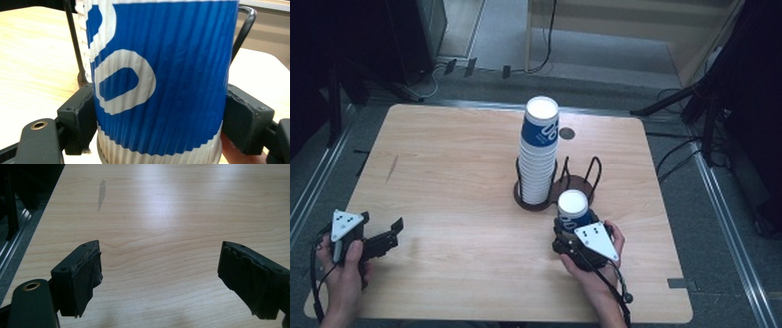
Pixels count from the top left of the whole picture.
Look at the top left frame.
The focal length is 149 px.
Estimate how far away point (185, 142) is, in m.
0.059
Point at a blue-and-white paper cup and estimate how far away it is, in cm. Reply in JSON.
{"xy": [161, 78], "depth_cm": 5.0}
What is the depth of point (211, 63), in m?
0.049
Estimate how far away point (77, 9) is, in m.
0.157
